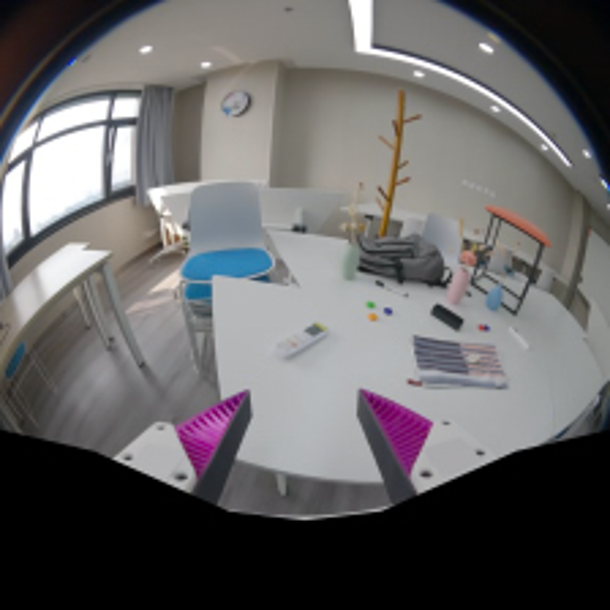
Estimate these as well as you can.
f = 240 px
the wooden coat tree near (398, 151) range from camera ... 3.8 feet
point-to-point distance the white table near (300, 396)–the wooden coat tree near (398, 151) ... 4.8 feet
the striped pack near (456, 358)–the spot at pixel (246, 156) distance ... 9.1 feet
distance from camera to the white table near (300, 396) ... 1.6 feet
deeper of the striped pack near (456, 358) and the spot at pixel (246, 156) ... the spot at pixel (246, 156)
nearer the camera, the spot at pixel (213, 377) or the spot at pixel (366, 104) ... the spot at pixel (213, 377)
